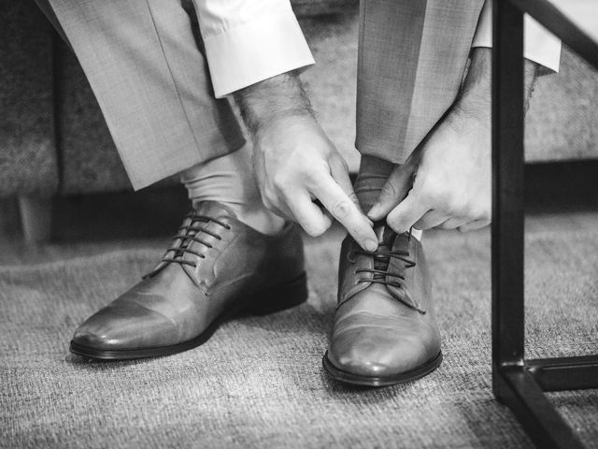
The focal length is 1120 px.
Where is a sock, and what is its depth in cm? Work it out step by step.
Location: (232, 189)
Edge pixels: (197, 164), (282, 225)
Size in pixels = √((282 − 197)² + (225 − 164)²) = 105 px
Real size ≈ 10.7 cm
Distance from the camera = focal length × real size / size in pixels = 1120 × 10.7 / 105 = 114.1 cm
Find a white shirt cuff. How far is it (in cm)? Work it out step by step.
Location: (256, 51)
Edge pixels: (209, 69), (302, 35)
Size in pixels = √((302 − 209)² + (69 − 35)²) = 99 px
Real size ≈ 9.3 cm
Distance from the camera = focal length × real size / size in pixels = 1120 × 9.3 / 99 = 105.2 cm
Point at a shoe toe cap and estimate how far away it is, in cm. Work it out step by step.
Location: (125, 330)
Edge pixels: (75, 332), (177, 329)
Size in pixels = √((177 − 75)² + (332 − 329)²) = 102 px
Real size ≈ 9.5 cm
Distance from the camera = focal length × real size / size in pixels = 1120 × 9.5 / 102 = 104.3 cm
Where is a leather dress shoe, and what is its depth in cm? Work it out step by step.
Location: (199, 288)
Edge pixels: (72, 352), (300, 236)
Size in pixels = √((300 − 72)² + (352 − 236)²) = 256 px
Real size ≈ 25.0 cm
Distance from the camera = focal length × real size / size in pixels = 1120 × 25.0 / 256 = 109.4 cm
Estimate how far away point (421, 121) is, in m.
1.009
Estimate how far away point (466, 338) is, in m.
1.084
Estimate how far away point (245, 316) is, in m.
1.176
